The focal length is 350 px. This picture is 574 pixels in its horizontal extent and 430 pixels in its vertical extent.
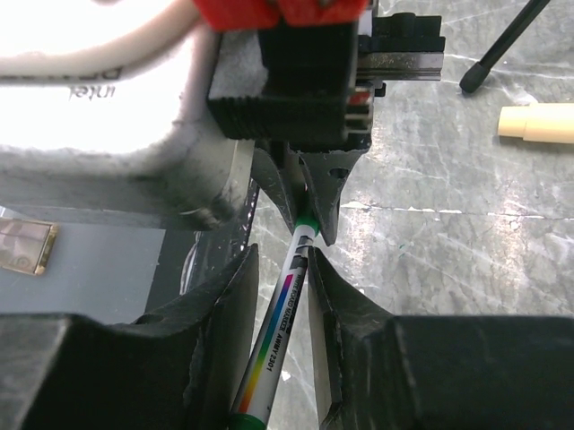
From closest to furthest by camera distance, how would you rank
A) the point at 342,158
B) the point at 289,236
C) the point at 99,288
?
the point at 342,158
the point at 289,236
the point at 99,288

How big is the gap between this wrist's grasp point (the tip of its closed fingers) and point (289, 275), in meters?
0.014

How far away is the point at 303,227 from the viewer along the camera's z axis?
0.166m

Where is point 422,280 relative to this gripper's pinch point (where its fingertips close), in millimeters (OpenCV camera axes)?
(119, 41, 161)

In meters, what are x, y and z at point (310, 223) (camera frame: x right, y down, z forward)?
(0.008, 0.005, 0.170)

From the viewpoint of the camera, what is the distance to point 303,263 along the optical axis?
0.145 metres

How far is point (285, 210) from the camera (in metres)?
0.167

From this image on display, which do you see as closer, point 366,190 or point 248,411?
point 248,411

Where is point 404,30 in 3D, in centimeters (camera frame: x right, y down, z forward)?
(2.8, -4.6, 8.8)

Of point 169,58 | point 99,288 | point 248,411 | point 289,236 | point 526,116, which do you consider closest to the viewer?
point 169,58

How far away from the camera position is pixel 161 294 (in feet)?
1.356

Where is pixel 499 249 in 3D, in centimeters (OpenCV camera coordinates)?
(17.2, 3.0, 29.4)

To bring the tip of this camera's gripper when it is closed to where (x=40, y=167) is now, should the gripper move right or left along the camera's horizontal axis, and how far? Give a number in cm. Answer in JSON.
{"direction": "left", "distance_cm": 2.3}

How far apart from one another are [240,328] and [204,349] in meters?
0.040

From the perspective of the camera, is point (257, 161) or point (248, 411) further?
point (257, 161)

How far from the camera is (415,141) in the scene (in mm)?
351

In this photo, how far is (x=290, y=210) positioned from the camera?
166mm

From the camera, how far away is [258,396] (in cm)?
9.7

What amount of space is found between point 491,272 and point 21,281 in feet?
2.045

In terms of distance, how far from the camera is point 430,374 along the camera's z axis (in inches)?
1.26

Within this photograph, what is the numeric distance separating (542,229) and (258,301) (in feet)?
0.870

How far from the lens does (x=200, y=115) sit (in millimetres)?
41

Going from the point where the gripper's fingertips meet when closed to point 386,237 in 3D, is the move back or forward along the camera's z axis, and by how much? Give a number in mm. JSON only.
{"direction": "forward", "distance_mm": 185}

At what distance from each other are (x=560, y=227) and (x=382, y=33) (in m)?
0.277

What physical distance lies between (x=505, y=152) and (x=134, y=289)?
431 mm

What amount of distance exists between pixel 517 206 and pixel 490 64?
0.434ft

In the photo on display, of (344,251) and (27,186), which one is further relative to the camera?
(344,251)
